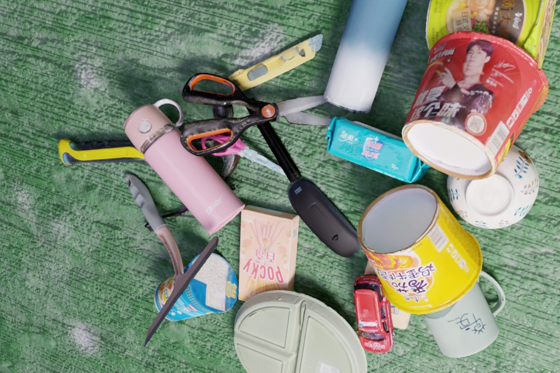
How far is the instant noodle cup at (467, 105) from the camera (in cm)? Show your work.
Opposite edges: (510, 41), (424, 163)
Real size: about 16.1 cm
Apparent size = sqrt((510 - 424)^2 + (163 - 41)^2) = 149 px
Focal length: about 550 px
Depth = focal length * real size / apparent size = 550 * 16.1 / 149 = 59.4 cm
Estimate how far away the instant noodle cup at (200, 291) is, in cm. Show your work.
Opposite edges: (158, 311), (233, 270)
Real size: about 13.7 cm
Apparent size = sqrt((233 - 158)^2 + (311 - 270)^2) = 85 px
Depth = focal length * real size / apparent size = 550 * 13.7 / 85 = 88.6 cm
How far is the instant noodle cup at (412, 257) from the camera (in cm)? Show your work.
Opposite edges: (389, 190), (448, 307)
Real size: about 16.3 cm
Apparent size = sqrt((448 - 389)^2 + (307 - 190)^2) = 131 px
Depth = focal length * real size / apparent size = 550 * 16.3 / 131 = 68.4 cm
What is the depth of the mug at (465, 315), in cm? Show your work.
Opposite edges: (437, 344), (504, 293)
Real size: about 11.3 cm
Apparent size = sqrt((504 - 437)^2 + (344 - 293)^2) = 84 px
Depth = focal length * real size / apparent size = 550 * 11.3 / 84 = 74.0 cm
